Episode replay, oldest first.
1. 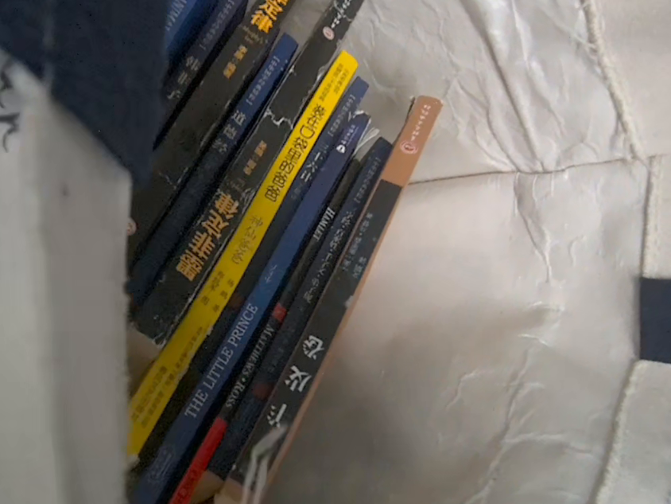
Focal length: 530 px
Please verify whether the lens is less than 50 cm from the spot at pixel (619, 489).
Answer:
Yes.
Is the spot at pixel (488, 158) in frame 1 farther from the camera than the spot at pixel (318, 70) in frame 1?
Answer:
Yes.
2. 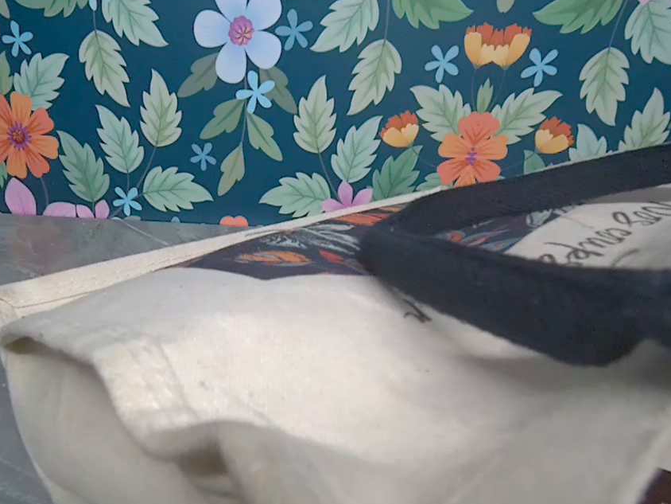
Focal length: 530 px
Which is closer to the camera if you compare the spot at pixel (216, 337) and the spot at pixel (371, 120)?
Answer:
spot at pixel (216, 337)
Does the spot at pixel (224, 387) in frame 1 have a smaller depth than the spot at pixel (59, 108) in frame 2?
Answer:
Yes.
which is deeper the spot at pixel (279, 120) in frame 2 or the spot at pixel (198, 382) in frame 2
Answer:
spot at pixel (279, 120) in frame 2
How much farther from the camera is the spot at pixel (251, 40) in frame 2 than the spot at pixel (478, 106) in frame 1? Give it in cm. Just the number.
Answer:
24.6
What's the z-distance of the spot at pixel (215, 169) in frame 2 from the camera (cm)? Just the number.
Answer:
58.1
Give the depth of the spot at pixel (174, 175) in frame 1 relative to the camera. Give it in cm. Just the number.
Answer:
19.4
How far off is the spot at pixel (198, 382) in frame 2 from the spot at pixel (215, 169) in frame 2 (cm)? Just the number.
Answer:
51.4
